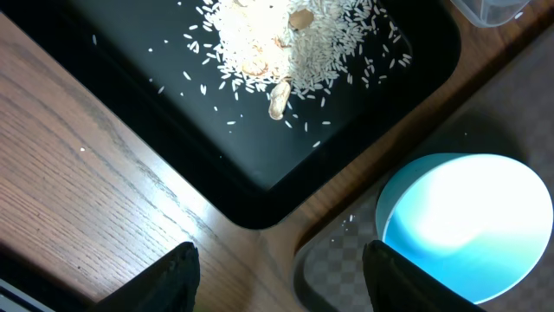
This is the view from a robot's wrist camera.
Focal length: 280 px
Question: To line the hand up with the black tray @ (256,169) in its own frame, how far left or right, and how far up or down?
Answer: left: 0.017 metres and down: 0.036 metres

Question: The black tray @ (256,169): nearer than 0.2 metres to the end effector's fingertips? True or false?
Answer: true

